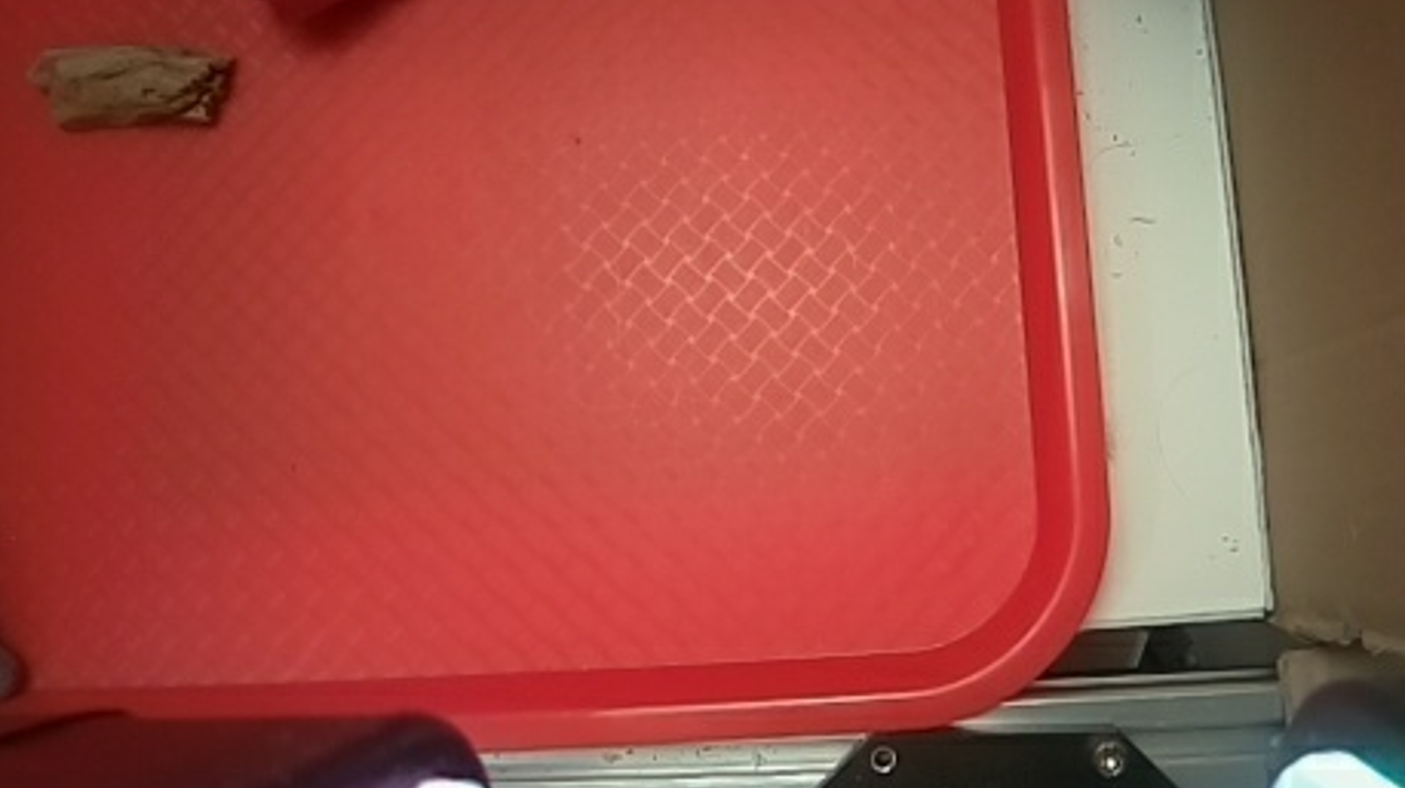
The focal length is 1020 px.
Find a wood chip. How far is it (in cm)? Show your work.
Position in the image: (130, 84)
Edges: (131, 47), (131, 127)
Apparent span = 127 - 47 = 80 px
Actual span ≈ 2.8 cm
Depth = focal length × actual span / apparent span = 1020 × 2.8 / 80 = 35.7 cm
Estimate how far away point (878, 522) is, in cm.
32.5
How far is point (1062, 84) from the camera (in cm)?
32.3
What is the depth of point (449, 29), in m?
0.337
